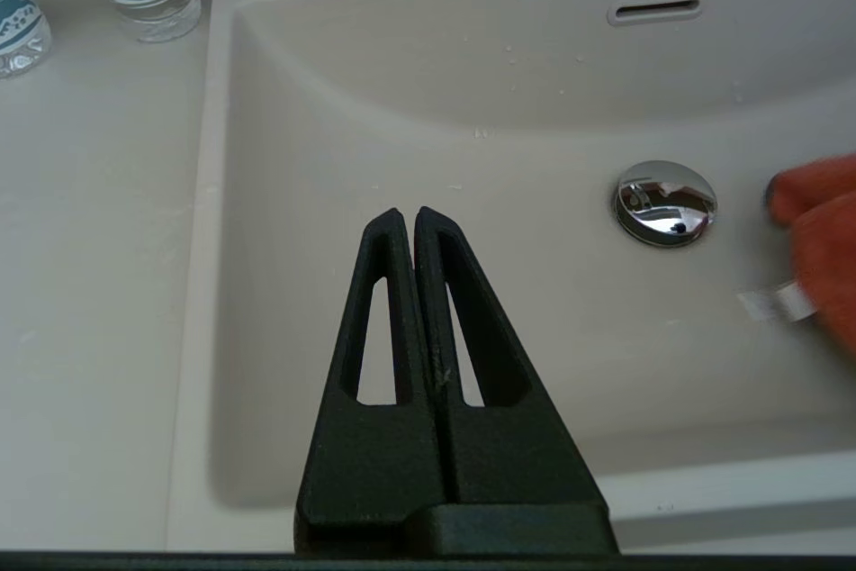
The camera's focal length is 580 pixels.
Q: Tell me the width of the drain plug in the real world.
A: 2.6 in
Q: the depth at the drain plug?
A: 16.1 in
